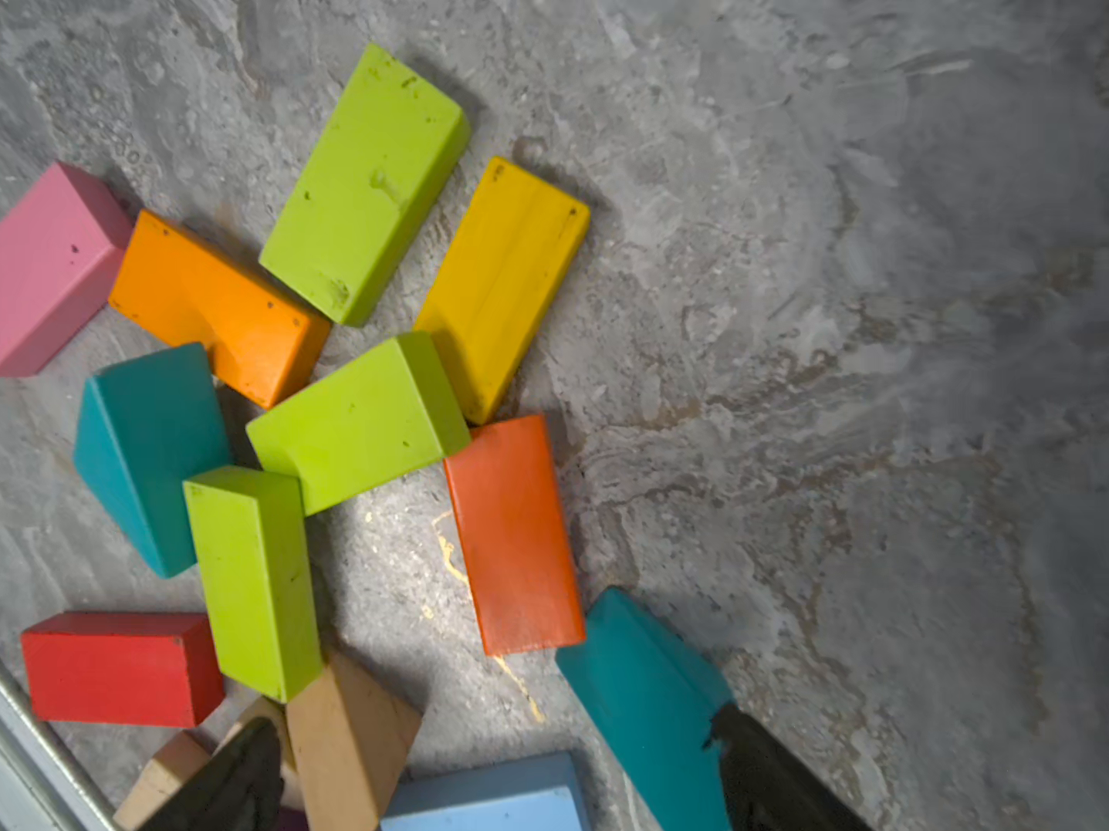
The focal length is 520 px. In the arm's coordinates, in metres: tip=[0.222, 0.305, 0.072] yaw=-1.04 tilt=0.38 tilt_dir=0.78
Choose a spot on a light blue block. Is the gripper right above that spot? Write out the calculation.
Light blue block: at (486, 826)
Where the gripper would land: (523, 634)
Error right in the image ≈ -0.011 m
Error up in the image ≈ -0.058 m
Image right, in the arm's axes = (cos(yaw), sin(yaw)) = (cos(-1.04), sin(-1.04)) = (0.506, -0.862)
Image up, in the arm's axes = (-sin(yaw), cos(yaw)) = (0.862, 0.506)
Move = error right · image right + error up · image up = -0.011 · (0.506, -0.862) + (-0.058) · (0.862, 0.506) = (-0.056, -0.020) m
Target = tip + move = (0.222, 0.305) + (-0.056, -0.020) = (0.166, 0.285) m
Length of the move = √((-0.056)² + (-0.020)²) = 0.059 m
Lined up (within 0.02 m)? 0.059 ≥ 0.02, so no
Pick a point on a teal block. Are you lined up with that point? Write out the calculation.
Teal block: at (651, 721)
Where the gripper would land: (523, 634)
Error right in the image ≈ 0.034 m
Error up in the image ≈ -0.018 m
Image right, in the arm's axes = (cos(yaw), sin(yaw)) = (cos(-1.04), sin(-1.04)) = (0.506, -0.862)
Image up, in the arm's axes = (-sin(yaw), cos(yaw)) = (0.862, 0.506)
Move = error right · image right + error up · image up = 0.034 · (0.506, -0.862) + (-0.018) · (0.862, 0.506) = (0.002, -0.038) m
Target = tip + move = (0.222, 0.305) + (0.002, -0.038) = (0.224, 0.267) m
Length of the move = √(0.002² + (-0.038)²) = 0.038 m
Lined up (within 0.02 m)? 0.038 ≥ 0.02, so no
